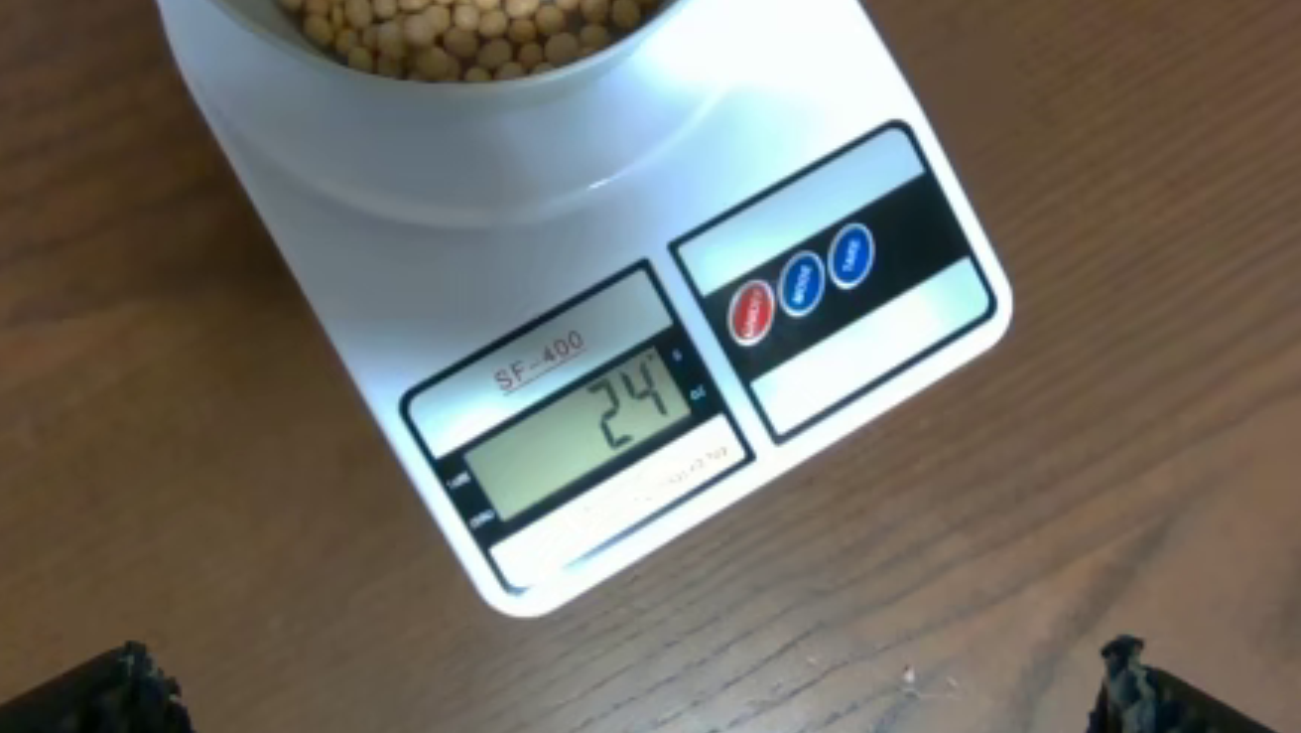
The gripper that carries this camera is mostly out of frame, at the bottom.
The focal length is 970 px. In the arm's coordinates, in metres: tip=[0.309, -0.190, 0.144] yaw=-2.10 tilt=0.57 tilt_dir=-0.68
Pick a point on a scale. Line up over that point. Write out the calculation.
Scale: at (829, 198)
Where the gripper would land: (583, 584)
Gap right in the picture ≈ 0.059 m
Gap up in the picture ≈ 0.093 m
Picture right, in the arm's axes = (cos(yaw), sin(yaw)) = (cos(-2.10), sin(-2.10)) = (-0.505, -0.863)
Picture up, in the arm's axes = (-sin(yaw), cos(yaw)) = (0.863, -0.505)
Move = gap right × picture right + gap up × picture up = 0.059 × (-0.505, -0.863) + 0.093 × (0.863, -0.505) = (0.050, -0.098) m
New position = tip + move = (0.309, -0.190) + (0.050, -0.098) = (0.359, -0.288) m
Distance to move = √(0.050² + (-0.098)²) = 0.110 m
Lined up already (within 0.02 m)? 0.110 ≥ 0.02, so no
